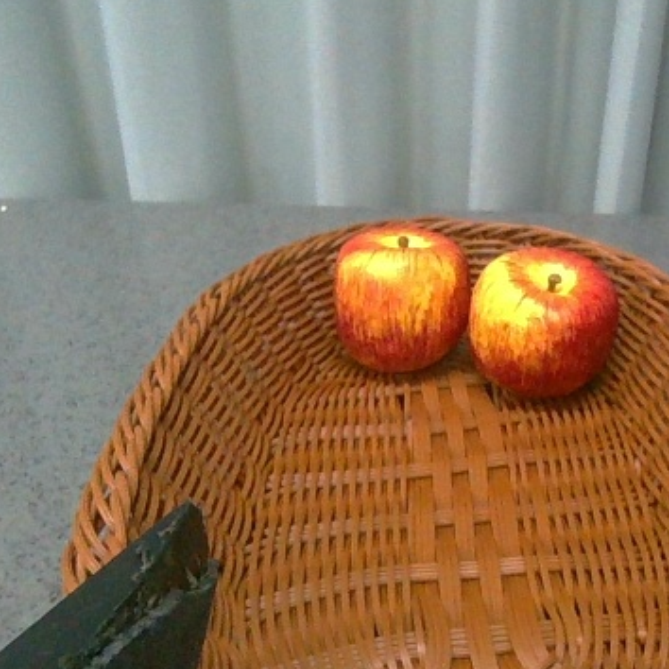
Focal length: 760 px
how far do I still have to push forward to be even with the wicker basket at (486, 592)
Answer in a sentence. Along the gripper's pointing direction, the wicker basket at (486, 592) lies ahead of the fingertips by 4.5 in.
